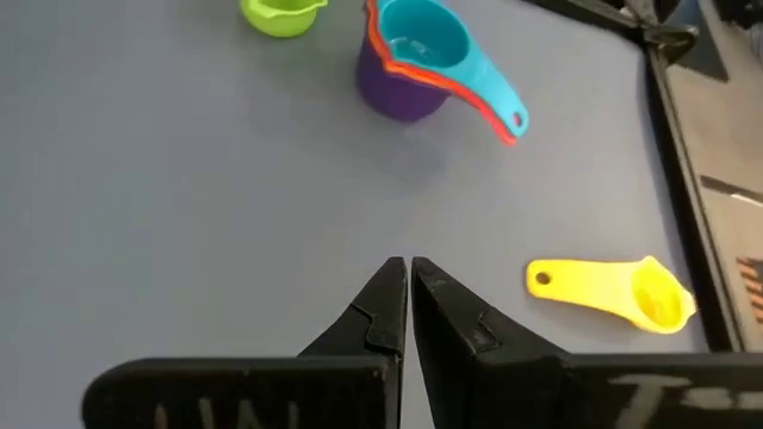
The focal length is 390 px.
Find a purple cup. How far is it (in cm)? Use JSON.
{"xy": [403, 99], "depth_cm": 29.3}
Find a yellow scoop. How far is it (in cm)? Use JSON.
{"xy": [632, 290], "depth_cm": 29.5}
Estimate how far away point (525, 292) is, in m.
0.288
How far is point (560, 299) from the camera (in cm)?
28.2
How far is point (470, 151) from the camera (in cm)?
32.7
